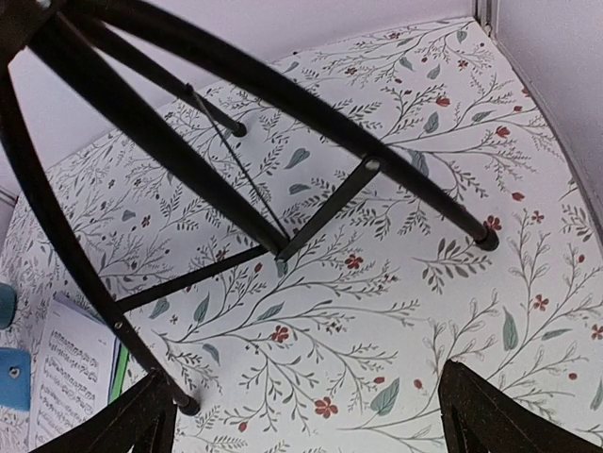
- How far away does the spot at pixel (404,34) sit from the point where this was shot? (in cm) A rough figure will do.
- The camera is 38 cm from the spot at pixel (404,34).
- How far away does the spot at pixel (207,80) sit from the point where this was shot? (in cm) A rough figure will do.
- The camera is 47 cm from the spot at pixel (207,80).
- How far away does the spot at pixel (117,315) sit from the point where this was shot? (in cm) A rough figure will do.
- The camera is 16 cm from the spot at pixel (117,315).
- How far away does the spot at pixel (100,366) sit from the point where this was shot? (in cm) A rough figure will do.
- The camera is 32 cm from the spot at pixel (100,366).
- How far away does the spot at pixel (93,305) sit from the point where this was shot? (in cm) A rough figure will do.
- The camera is 15 cm from the spot at pixel (93,305).
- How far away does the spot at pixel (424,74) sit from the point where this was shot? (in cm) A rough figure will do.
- The camera is 34 cm from the spot at pixel (424,74).
